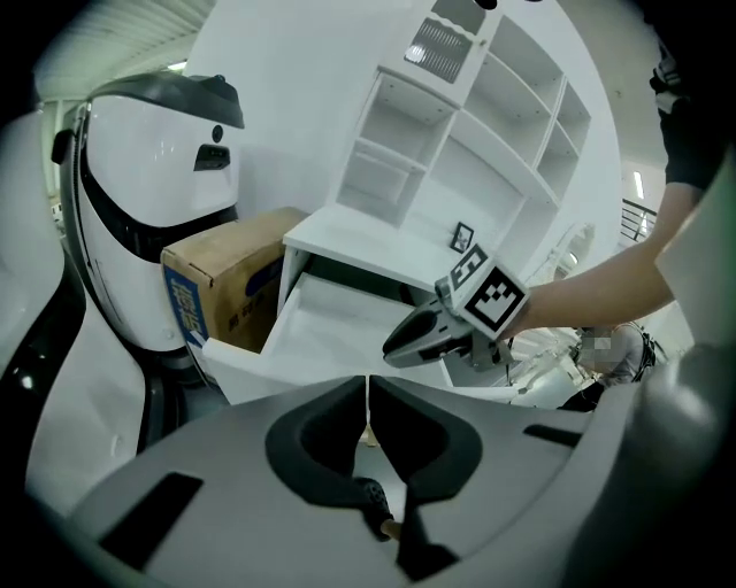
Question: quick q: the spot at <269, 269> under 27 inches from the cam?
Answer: Yes.

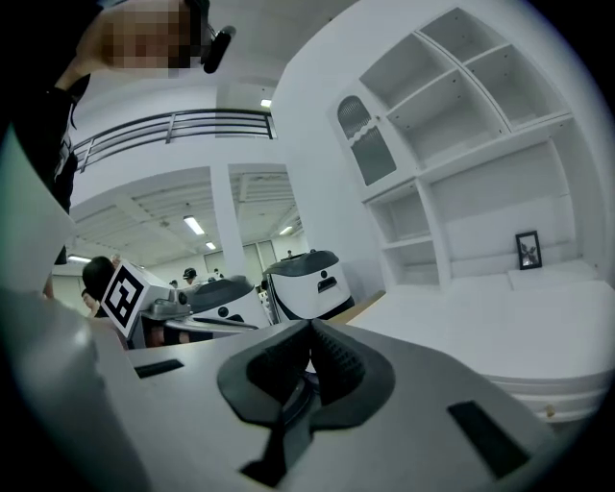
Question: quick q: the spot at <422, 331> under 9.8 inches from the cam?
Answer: No.

